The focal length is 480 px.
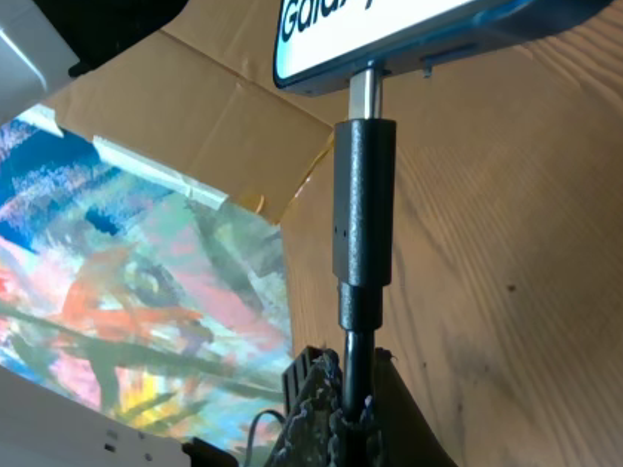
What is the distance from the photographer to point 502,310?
1.196 feet

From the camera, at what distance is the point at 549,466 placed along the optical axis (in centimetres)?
28.7

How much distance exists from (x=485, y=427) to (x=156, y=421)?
1.072 metres

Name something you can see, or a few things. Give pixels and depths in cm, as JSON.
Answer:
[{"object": "connector", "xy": [364, 202], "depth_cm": 7.8}]

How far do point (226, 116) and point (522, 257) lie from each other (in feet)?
1.783

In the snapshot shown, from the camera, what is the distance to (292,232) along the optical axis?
2.648 feet

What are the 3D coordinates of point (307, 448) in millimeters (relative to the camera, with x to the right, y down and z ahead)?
(0, 28, 64)

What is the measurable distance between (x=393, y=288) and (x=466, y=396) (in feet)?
0.507

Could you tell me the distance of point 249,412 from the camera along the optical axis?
4.071 ft

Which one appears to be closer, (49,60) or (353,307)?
(353,307)

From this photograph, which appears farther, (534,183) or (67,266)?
(67,266)

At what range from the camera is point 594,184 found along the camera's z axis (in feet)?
1.098

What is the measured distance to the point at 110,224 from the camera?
2.887ft

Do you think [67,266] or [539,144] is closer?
[539,144]

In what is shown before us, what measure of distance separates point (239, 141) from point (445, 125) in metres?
0.379

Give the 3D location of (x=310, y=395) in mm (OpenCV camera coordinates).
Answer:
(0, 26, 77)

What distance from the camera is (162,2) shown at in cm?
18.4

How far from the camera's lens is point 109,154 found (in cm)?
79.3
